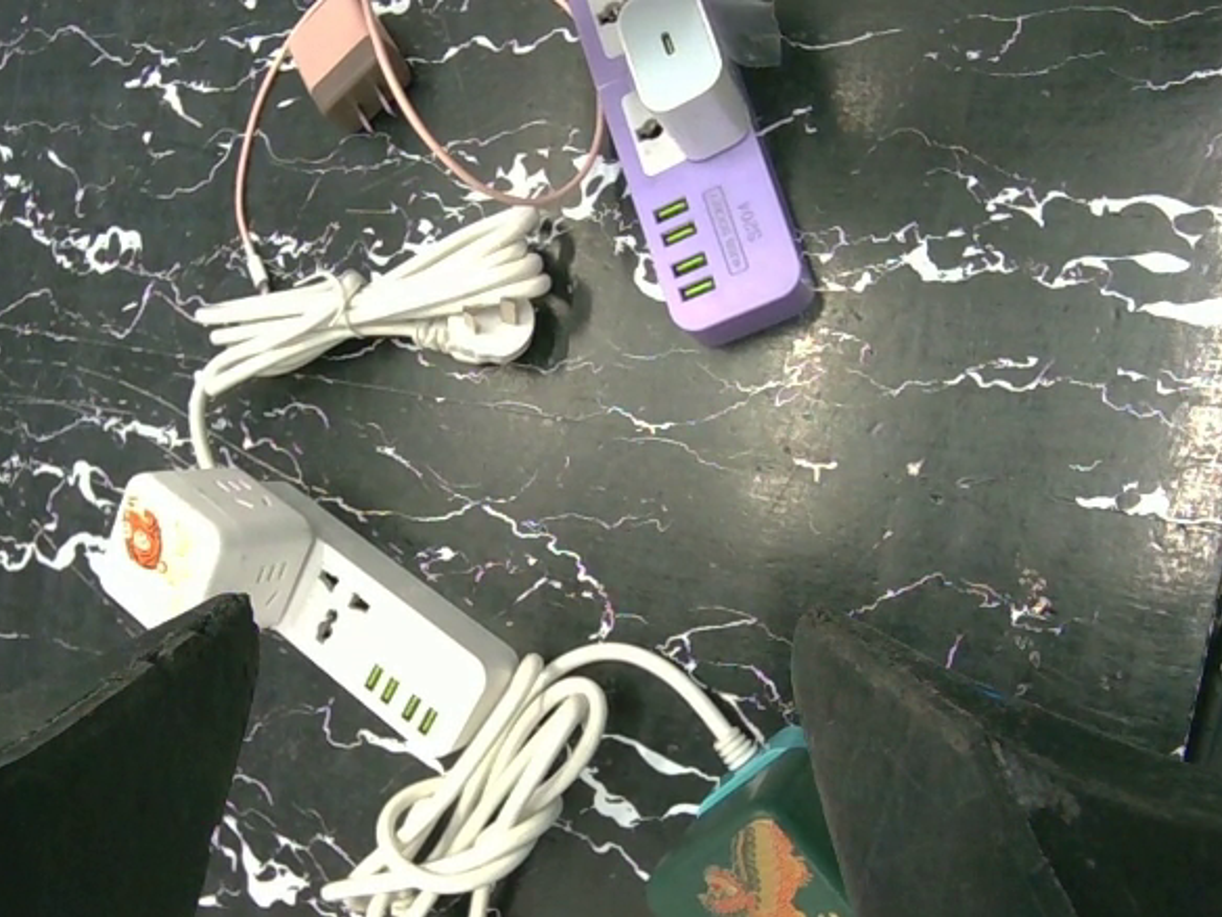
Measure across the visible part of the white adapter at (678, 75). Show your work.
Actual size: about 2.9 cm
Edges: (637, 92), (724, 57)
Size in pixels = sqrt((724 - 637)^2 + (92 - 57)^2) = 94 px
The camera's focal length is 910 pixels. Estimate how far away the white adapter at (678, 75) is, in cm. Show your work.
Depth = focal length * actual size / size in pixels = 910 * 2.9 / 94 = 28.1 cm
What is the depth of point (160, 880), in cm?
11.1
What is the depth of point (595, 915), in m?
0.378
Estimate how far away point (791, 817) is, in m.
0.256
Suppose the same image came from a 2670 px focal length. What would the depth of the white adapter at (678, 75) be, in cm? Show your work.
Depth = focal length * actual size / size in pixels = 2670 * 2.9 / 94 = 82.4 cm
